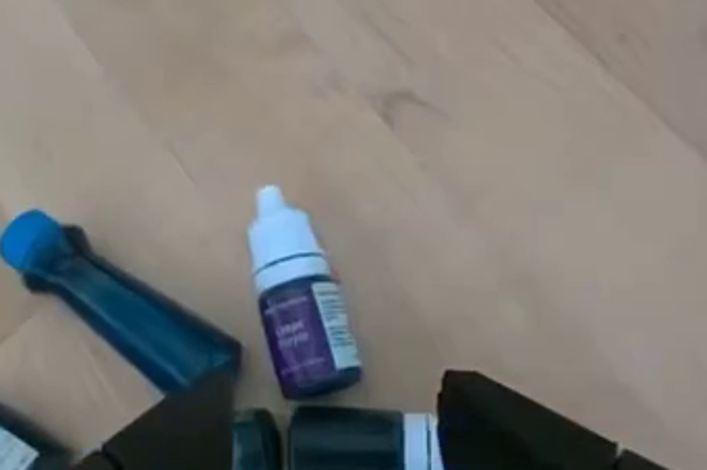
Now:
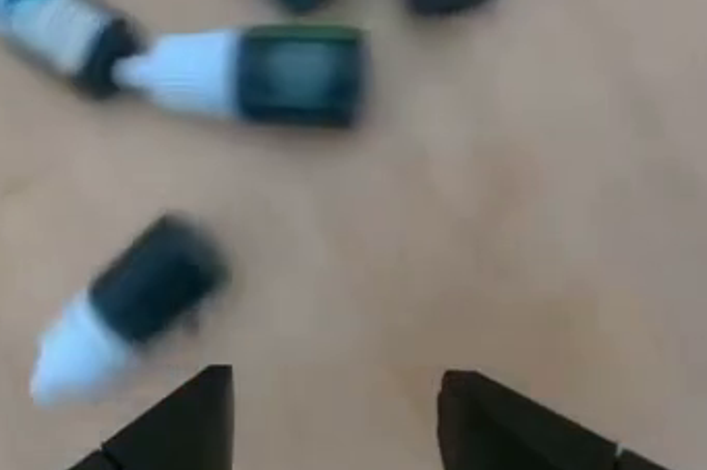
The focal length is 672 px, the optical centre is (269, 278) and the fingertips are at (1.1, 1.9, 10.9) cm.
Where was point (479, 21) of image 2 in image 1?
[350, 396]
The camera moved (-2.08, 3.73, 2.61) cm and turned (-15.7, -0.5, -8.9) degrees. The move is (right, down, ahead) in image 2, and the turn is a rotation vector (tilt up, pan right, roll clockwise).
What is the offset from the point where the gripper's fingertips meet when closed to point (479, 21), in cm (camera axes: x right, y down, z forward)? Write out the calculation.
Match in image 1: (350, 396)
Lens distortion: small
Without the rotation = (350, 396) rotated by (15.7, 0.5, 8.9) degrees = (350, 223)
Disparity in y = 223 - 21 = 202 px
Pixels from centre = 223 - 278 = -55 px
Depth = (focal length · move down - pixels from centre · move ahead) / disparity = (672 · 3.73 - (-55) · 2.61) / 202 = (2506.56 - (-143.55)) / 202 = 2650.11 / 202 = 13.1 cm
Right of the camera = (x - centre x) · depth / focal length = (479 - 269) · 13.1 / 672 = 4.1 cm
Down from the camera = (y - centre y) · depth / focal length = (21 - 278) · 13.1 / 672 = -5.0 cm
From the fingertips = (right, down, depth) - fingertips = (4.1, -5.0, 13.1) - (1.1, 1.9, 10.9) = (3.0, -6.9, 2.2) cm
Would the fingertips close on that exact spot? no
